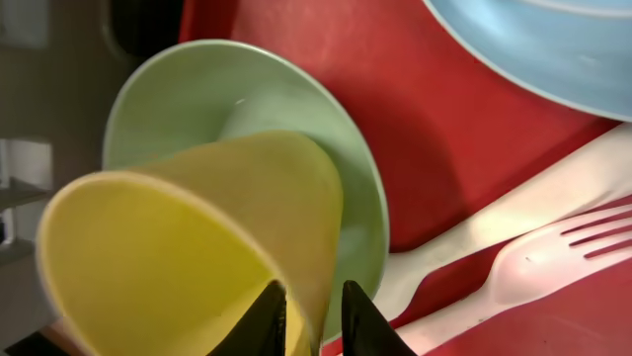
Under 7.2 centimeters from the camera, the cup at pixel (197, 227)? Answer: No
please estimate depth for the green bowl at pixel (197, 89)
Roughly is fine. Reply in plain English. Answer: Its depth is about 13 centimeters.
Distance of the cup at pixel (197, 227) relative to point (179, 333)? Roughly is fine. Reply in plain English. Answer: Roughly 4 centimeters.
